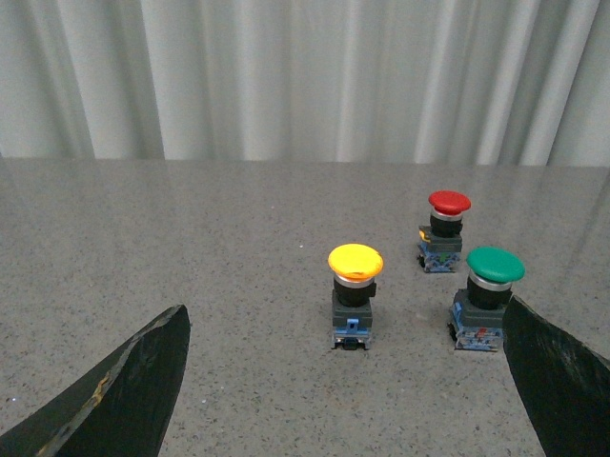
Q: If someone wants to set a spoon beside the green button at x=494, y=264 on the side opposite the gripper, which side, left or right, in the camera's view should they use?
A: right
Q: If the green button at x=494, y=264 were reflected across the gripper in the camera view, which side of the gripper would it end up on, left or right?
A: left
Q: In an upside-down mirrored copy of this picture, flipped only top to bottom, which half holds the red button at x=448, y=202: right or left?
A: right
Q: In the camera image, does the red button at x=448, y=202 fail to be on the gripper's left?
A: yes
